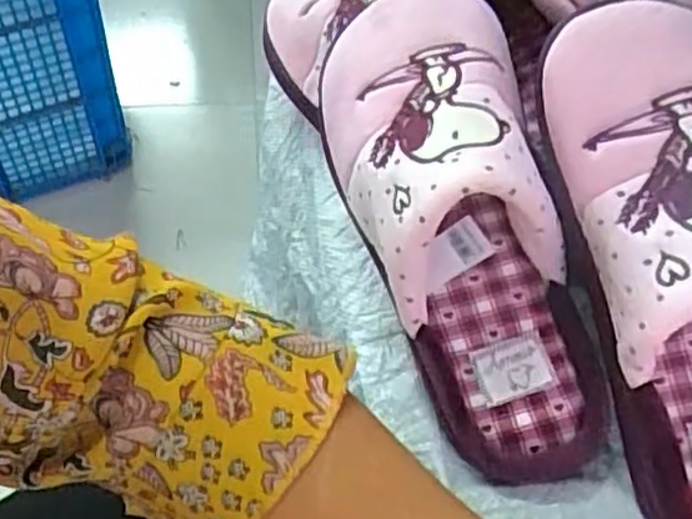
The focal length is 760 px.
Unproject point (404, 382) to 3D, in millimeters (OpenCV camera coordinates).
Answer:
(27, 61, 390)

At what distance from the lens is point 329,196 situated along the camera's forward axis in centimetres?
45.0

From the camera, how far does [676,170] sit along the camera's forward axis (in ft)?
1.093

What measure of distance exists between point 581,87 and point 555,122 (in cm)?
1.8

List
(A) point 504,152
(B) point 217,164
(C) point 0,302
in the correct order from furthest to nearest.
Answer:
(B) point 217,164 → (A) point 504,152 → (C) point 0,302

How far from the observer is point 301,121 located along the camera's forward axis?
498mm

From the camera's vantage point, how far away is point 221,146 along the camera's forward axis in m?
1.246

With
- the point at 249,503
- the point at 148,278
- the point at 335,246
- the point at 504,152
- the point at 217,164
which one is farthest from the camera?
the point at 217,164

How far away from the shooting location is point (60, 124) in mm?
1002

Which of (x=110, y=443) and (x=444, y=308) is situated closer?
(x=110, y=443)

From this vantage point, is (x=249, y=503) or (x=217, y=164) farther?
(x=217, y=164)

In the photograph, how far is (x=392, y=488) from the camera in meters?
0.264

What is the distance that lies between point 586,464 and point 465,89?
0.179m

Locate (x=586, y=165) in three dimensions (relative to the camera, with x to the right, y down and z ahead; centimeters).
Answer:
(10.2, -4.1, 34.5)

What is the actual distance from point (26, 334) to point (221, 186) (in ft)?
3.568

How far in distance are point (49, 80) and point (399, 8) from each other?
2.289ft

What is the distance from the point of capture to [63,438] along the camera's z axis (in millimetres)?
288

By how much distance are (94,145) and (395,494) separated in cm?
91.4

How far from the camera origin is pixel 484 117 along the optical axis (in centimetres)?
34.1

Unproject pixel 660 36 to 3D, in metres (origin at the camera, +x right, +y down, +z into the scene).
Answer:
(0.134, -0.098, 0.351)

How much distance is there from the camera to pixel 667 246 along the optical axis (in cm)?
32.3

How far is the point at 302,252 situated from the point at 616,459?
0.211 meters
